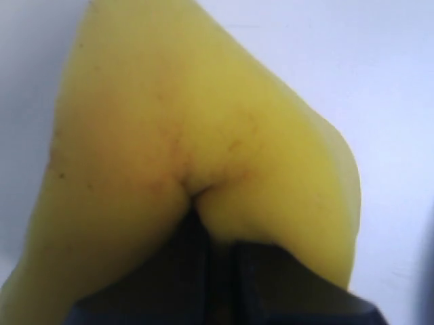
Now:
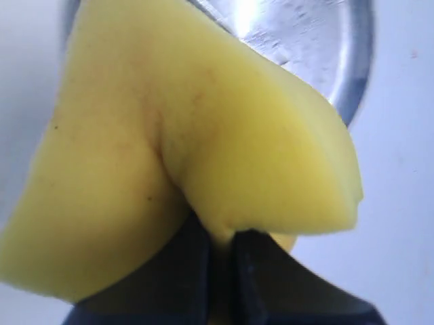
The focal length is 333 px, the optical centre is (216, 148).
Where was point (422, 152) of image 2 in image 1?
out of view
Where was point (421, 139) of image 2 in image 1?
out of view
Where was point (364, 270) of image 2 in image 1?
out of view
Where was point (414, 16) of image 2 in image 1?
out of view
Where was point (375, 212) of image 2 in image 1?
out of view
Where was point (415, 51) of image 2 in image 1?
out of view
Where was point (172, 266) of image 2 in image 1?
on the gripper
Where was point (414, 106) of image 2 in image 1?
out of view
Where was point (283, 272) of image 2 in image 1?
on the gripper
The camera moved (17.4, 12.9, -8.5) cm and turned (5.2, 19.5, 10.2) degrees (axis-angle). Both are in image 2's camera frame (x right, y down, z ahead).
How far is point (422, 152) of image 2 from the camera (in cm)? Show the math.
Match in image 1: out of view, so can't triangulate
Estimated depth ≈ 37.0 cm
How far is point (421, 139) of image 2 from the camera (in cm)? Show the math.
Match in image 1: out of view, so can't triangulate
Estimated depth ≈ 36.9 cm
